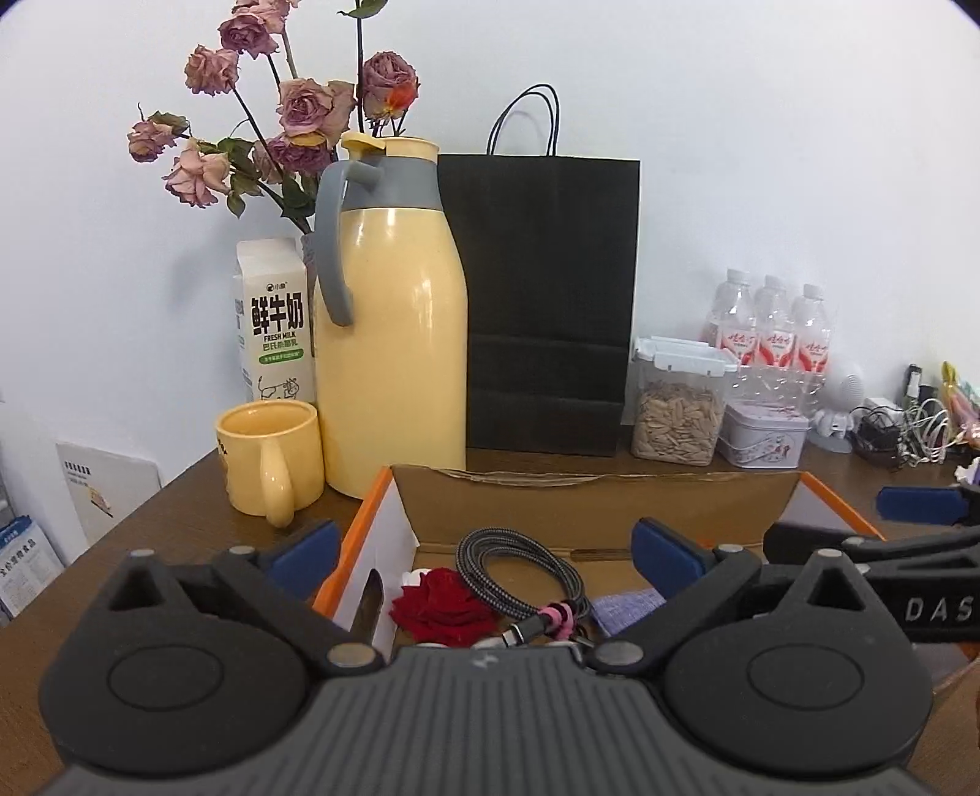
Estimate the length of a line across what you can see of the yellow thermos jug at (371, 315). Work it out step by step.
Actual size ≈ 13.5 cm
Edge pixels: (312, 315), (467, 315)
Size in the image = 467 - 312 = 155 px
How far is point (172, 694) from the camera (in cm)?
4.1
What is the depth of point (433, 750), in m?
0.04
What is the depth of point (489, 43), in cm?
47.1
